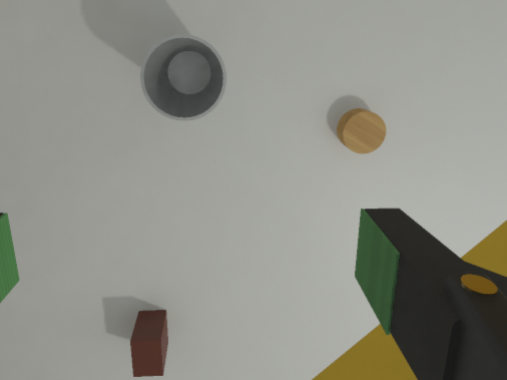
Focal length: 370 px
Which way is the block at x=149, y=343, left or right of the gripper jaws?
Left, no doubt.
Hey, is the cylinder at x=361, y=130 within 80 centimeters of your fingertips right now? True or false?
True.
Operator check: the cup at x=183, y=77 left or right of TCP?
I'm going with left.
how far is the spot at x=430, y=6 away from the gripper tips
Roughly 41.3 centimeters.
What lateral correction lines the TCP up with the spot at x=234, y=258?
Estimate: 2.2 centimeters right.
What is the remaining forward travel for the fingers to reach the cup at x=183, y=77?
That'd be 31.9 centimeters.
